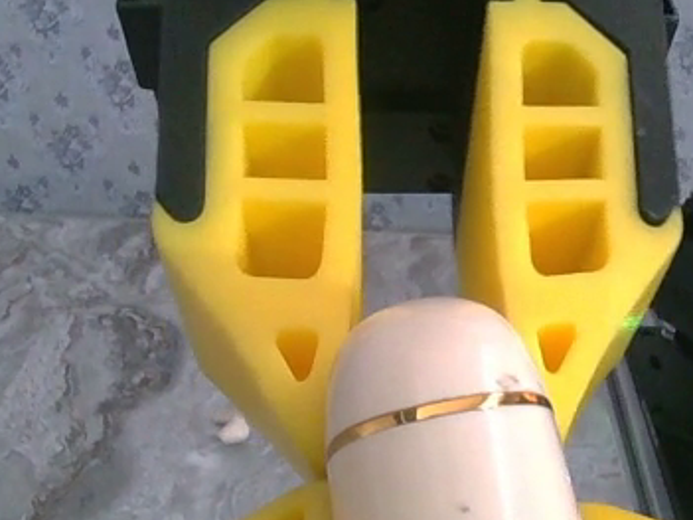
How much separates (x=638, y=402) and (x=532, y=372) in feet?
1.522

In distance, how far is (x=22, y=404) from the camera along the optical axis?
0.506 m

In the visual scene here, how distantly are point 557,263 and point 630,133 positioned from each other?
2.2cm

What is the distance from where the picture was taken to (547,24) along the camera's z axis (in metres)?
0.115

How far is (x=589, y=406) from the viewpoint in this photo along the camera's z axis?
19.69 inches

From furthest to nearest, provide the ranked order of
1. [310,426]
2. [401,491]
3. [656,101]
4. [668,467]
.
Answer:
[668,467], [656,101], [310,426], [401,491]

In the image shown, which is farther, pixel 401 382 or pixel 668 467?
pixel 668 467

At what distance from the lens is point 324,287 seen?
0.093 meters

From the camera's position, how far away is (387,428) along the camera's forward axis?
0.068 metres

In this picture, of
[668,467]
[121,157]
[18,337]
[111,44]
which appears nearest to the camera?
[668,467]

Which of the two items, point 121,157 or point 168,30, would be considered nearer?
point 168,30

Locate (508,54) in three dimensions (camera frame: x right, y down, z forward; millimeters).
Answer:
(24, -30, 112)

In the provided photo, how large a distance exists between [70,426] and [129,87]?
34.5cm

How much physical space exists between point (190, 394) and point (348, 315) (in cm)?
43.8

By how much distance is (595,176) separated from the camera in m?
0.110

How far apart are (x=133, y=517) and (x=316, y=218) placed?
1.225ft

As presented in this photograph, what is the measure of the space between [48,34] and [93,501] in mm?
439

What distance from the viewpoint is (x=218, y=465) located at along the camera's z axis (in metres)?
0.459

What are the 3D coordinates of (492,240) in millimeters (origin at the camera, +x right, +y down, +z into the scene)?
(20, -3, 103)

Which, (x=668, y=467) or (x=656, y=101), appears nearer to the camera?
(x=656, y=101)

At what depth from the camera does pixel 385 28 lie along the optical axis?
143 millimetres

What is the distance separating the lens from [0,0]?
27.47 inches

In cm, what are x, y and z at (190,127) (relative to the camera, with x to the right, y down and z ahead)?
(-2.1, -1.8, 10.7)
